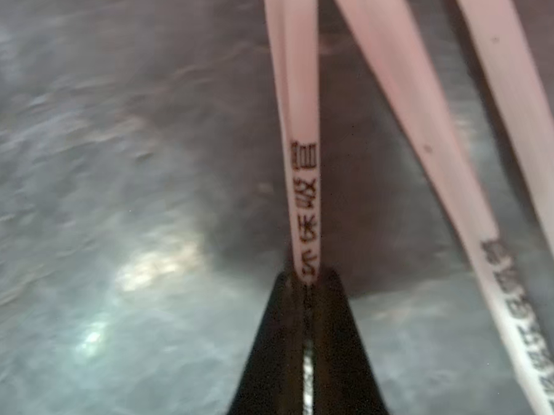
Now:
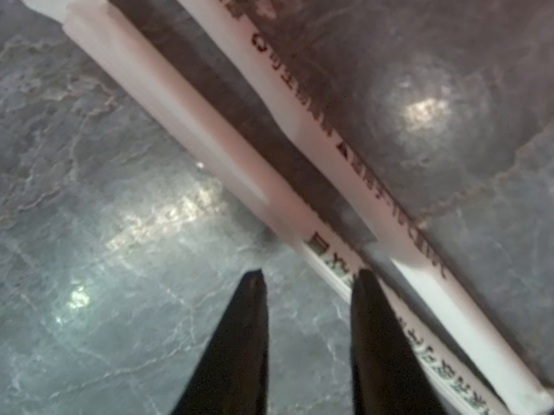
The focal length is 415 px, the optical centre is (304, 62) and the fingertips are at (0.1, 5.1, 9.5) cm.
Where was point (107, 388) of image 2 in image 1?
out of view
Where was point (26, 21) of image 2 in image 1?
[74, 62]
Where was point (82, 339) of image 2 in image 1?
[117, 397]
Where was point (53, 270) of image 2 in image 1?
[90, 321]
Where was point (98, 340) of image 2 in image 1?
[133, 398]
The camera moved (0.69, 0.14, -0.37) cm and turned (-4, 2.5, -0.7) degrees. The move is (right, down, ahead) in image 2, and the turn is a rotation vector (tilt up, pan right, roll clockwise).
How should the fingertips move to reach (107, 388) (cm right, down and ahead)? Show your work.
Same point in image 1: out of view, so can't triangulate
Estimated depth ≈ 11.7 cm
Right of the camera ≈ -5.6 cm
Down from the camera ≈ 8.6 cm
Offset = (right, down, depth) - fingertips = (-5.6, 8.6, 11.7) - (0.1, 5.1, 9.5) = (-5.7, 3.5, 2.2) cm
If I closed now, would that point be between the fingertips? no
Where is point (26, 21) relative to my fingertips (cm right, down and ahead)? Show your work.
Same point in image 1: (74, 62)
Lens distortion: small
Corrected for the turn = (74, 62) rotated by (4, -2.5, 0.7) degrees = (49, 30)
Parallax in x = 49 - 26 = 23 px
Pixels from centre = 49 - 304 = -255 px
Depth = (focal length · move right - pixels from centre · move ahead) / parallax = (415 · 0.69 - (-255) · (-0.37)) / 23 = (286.35 - 94.35) / 23 = 192 / 23 = 8.3 cm
Right of the camera = (x - centre x) · depth / focal length = (26 - 304) · 8.3 / 415 = -5.6 cm
Down from the camera = (y - centre y) · depth / focal length = (21 - 62) · 8.3 / 415 = -0.8 cm
Offset = (right, down, depth) - fingertips = (-5.6, -0.8, 8.3) - (0.1, 5.1, 9.5) = (-5.7, -5.9, -1.2) cm
If I closed now, would that point be between the fingertips? no
